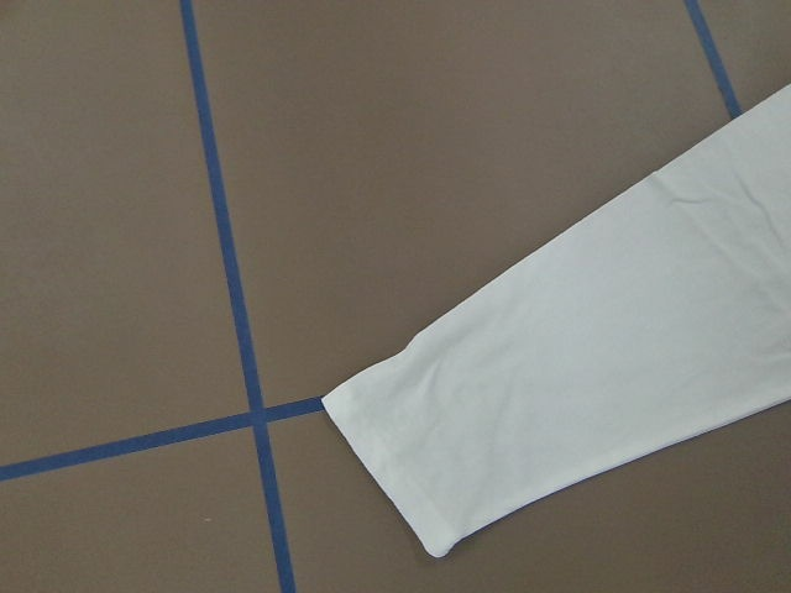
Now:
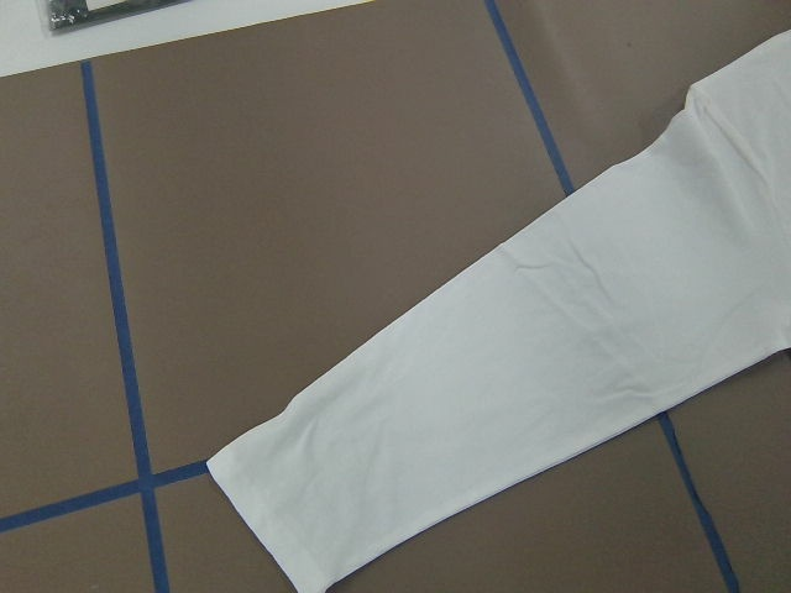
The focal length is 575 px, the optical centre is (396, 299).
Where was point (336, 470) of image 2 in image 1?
[463, 417]
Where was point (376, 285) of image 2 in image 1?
[509, 216]
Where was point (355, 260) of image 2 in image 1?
[485, 185]
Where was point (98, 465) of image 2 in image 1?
[207, 395]
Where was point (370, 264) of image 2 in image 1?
[502, 191]
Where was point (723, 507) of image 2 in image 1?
out of view
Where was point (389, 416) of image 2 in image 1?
[522, 362]
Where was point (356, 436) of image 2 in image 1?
[485, 382]
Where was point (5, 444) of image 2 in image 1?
[110, 367]
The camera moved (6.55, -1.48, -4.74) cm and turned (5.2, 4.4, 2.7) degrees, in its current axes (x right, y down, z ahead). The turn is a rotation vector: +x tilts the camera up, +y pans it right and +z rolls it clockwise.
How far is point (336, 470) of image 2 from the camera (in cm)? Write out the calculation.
In image 1: (463, 417)
Lens distortion: small
With the camera's turn undone = (463, 417) rotated by (-5.2, -4.4, -2.7) degrees = (426, 469)
Parallax in x = 426 - 336 = 90 px
Pixels from centre = 426 - 396 = 30 px
Depth = (focal length × move right - pixels from centre × move ahead) / parallax = (575 × 6.55 - 30 × (-4.74)) / 90 = (3766.25 - (-142.2)) / 90 = 3908.45 / 90 = 43.4 cm
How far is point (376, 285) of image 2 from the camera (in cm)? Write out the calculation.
In image 1: (509, 216)
Lens distortion: small
With the camera's turn undone = (509, 216) rotated by (-5.2, -4.4, -2.7) degrees = (460, 265)
Parallax in x = 460 - 376 = 84 px
Pixels from centre = 460 - 396 = 64 px
Depth = (focal length × move right - pixels from centre × move ahead) / parallax = (575 × 6.55 - 64 × (-4.74)) / 84 = (3766.25 - (-303.36)) / 84 = 4069.61 / 84 = 48.4 cm
